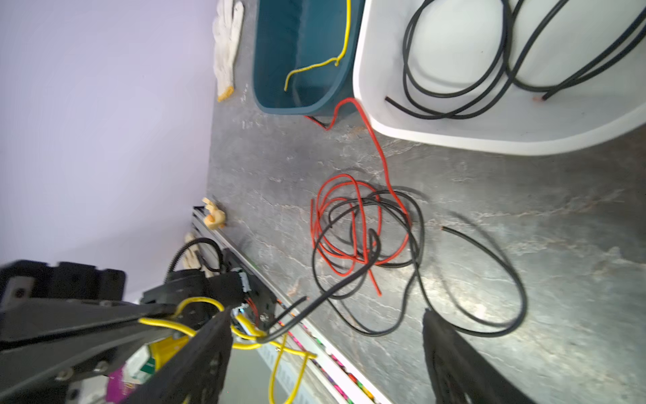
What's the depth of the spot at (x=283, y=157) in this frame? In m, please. 0.355 m
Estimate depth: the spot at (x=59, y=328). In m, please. 0.130 m
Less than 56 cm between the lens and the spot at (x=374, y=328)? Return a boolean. True
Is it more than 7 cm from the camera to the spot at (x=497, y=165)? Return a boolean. True
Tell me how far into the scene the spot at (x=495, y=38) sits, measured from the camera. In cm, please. 16.8 cm
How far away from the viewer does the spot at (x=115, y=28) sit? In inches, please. 17.5 in
